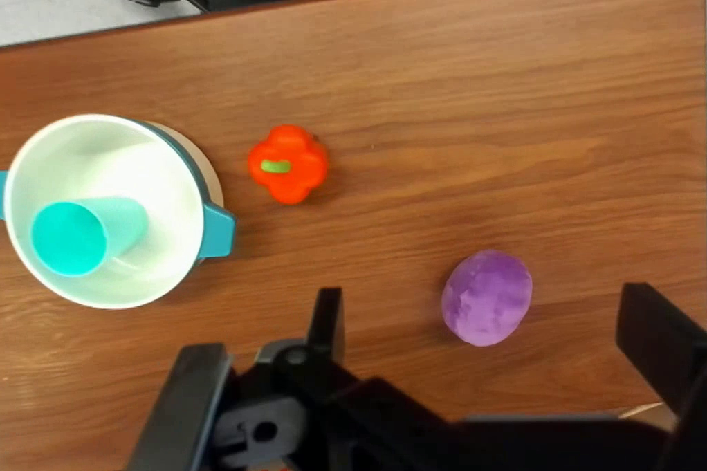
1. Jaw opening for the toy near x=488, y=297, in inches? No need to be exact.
Approximately 2 in.
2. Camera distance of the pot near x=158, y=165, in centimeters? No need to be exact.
The camera is 37 cm from the pot near x=158, y=165.
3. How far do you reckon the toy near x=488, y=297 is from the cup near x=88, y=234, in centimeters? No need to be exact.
My estimate is 26 cm.
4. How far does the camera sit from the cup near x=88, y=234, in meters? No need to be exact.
The cup near x=88, y=234 sits about 0.32 m away.
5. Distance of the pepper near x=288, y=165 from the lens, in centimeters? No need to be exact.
Looks like 32 cm.
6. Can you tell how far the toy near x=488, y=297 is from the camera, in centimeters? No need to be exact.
Depth: 35 cm.
